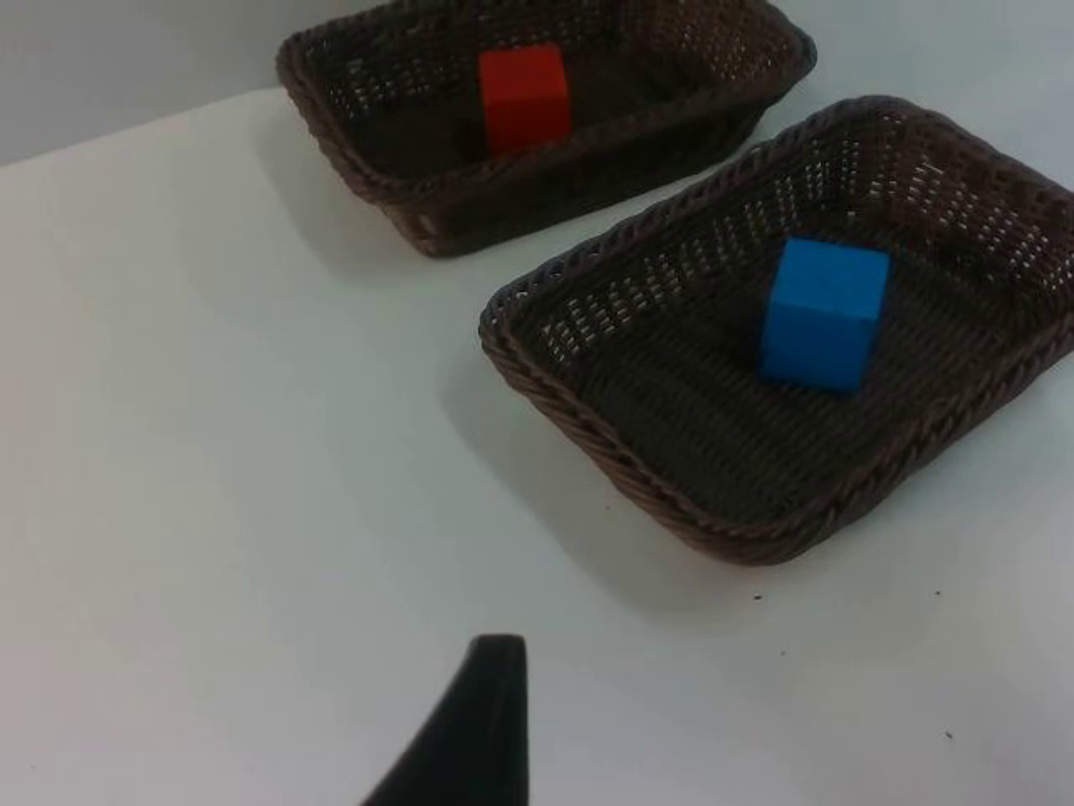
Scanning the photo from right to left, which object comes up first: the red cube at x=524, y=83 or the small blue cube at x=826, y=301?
the small blue cube
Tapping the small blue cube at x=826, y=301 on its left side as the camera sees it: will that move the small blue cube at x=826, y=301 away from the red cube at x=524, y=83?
yes
